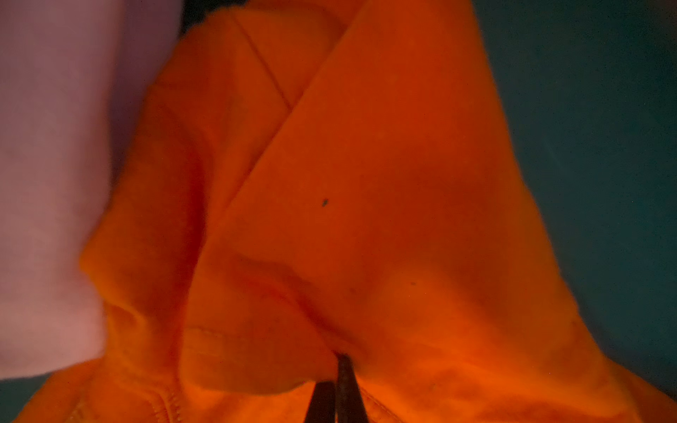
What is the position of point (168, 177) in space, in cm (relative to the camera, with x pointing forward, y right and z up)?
(7.2, -5.1, 1.2)

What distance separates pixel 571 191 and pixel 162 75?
0.141m

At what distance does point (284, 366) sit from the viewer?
8.3 centimetres

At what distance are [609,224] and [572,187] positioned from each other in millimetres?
22

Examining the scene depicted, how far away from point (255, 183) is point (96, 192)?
0.040 metres

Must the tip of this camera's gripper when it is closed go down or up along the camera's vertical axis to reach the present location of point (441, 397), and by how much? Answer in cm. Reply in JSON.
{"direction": "down", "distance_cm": 2.0}

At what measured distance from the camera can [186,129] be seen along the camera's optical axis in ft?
0.237

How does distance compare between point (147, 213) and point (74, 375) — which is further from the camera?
point (74, 375)

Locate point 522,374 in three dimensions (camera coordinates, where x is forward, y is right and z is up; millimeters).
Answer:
(92, 73, -56)

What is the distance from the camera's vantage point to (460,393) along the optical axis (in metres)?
0.101

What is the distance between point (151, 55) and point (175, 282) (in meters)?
0.065

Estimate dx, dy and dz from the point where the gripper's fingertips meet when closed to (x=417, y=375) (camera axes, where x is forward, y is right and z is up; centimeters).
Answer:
(0.2, 3.4, -0.8)

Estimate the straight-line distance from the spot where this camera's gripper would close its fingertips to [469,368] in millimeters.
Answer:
55

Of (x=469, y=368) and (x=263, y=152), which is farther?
(x=469, y=368)

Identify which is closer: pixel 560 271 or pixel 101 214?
pixel 101 214

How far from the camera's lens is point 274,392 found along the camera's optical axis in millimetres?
83

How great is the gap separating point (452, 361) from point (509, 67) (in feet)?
0.328

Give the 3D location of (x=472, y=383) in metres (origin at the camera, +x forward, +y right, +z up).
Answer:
(0.099, 0.057, -0.064)

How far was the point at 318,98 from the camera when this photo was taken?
7.1cm

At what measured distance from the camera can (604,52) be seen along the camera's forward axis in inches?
2.97

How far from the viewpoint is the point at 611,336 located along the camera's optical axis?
0.332 feet

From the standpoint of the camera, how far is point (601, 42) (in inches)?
2.94

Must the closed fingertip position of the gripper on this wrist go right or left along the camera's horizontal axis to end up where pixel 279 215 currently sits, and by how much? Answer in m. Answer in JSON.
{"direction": "left", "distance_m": 0.018}

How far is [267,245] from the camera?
0.080 meters

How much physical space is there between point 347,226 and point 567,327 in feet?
0.318
